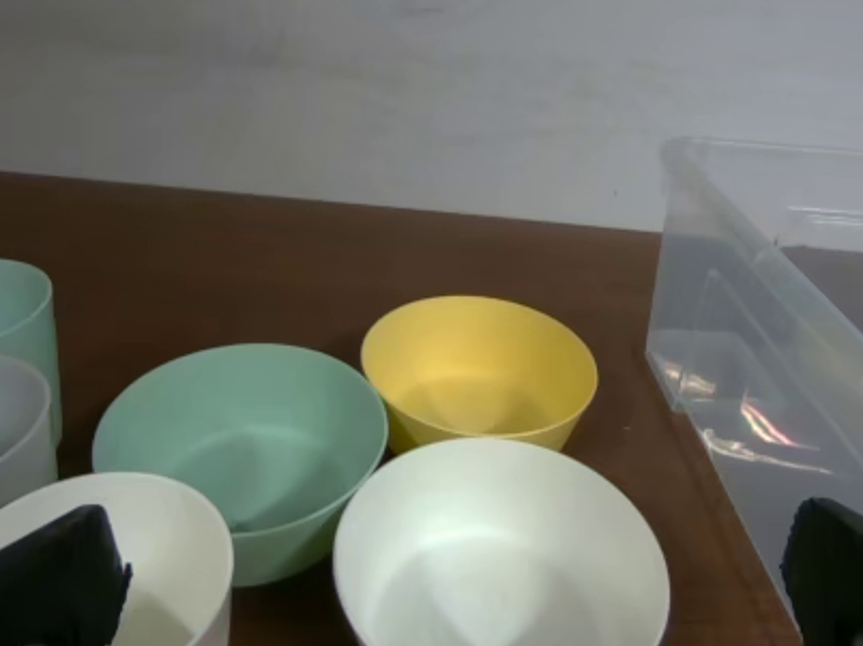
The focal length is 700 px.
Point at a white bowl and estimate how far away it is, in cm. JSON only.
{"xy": [505, 578], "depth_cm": 28.7}
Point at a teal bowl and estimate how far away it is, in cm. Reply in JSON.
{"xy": [252, 421], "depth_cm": 34.8}
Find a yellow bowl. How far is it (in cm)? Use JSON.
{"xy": [481, 370], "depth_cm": 40.9}
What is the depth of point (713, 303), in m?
0.340
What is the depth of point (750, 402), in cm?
30.9
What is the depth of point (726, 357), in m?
0.332
